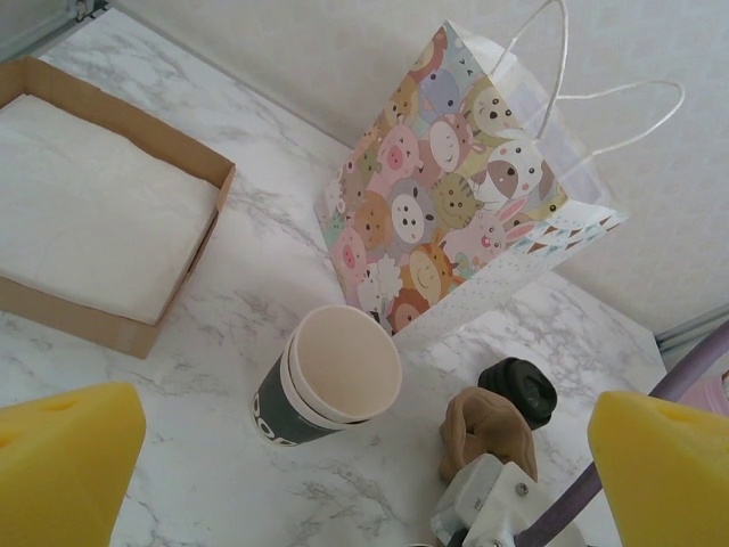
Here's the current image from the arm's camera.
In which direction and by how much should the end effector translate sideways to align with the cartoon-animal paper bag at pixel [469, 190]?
3.3 inches to the right
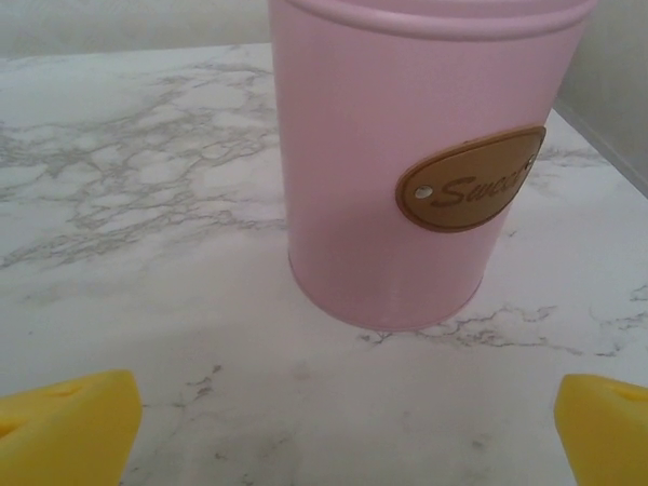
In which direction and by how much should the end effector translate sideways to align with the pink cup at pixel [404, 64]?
0.6 inches to the right
